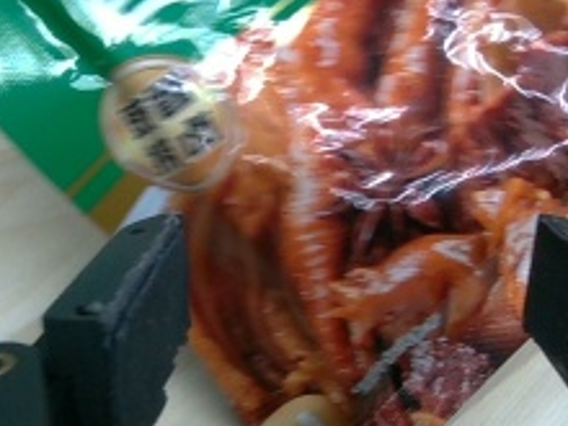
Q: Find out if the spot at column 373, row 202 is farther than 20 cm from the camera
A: nope
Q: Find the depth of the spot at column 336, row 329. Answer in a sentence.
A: Along the camera's viewing axis, the spot at column 336, row 329 is 11.9 cm out.
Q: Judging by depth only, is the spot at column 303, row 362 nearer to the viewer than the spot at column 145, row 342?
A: nope
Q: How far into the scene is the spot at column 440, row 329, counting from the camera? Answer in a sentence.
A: The distance between the lens and the spot at column 440, row 329 is 12.3 cm.
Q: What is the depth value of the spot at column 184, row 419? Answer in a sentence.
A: The spot at column 184, row 419 appears at a camera distance of 12.9 cm.
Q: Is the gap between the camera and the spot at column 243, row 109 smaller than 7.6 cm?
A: nope
